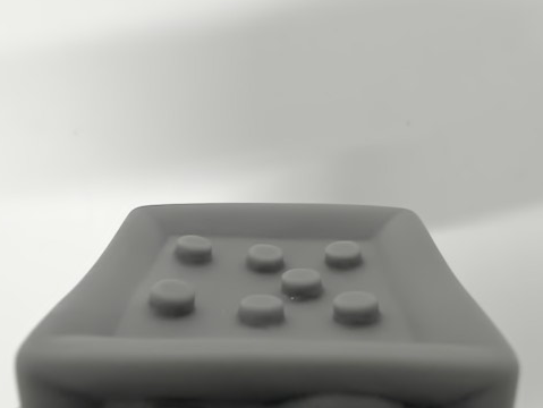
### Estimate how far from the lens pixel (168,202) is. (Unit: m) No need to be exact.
about 0.20 m

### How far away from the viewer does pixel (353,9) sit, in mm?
about 183 mm

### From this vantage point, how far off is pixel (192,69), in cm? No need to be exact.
about 19 cm

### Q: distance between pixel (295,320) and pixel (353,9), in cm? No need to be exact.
about 13 cm

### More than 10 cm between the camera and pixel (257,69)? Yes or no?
yes

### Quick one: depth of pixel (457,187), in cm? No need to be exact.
about 20 cm

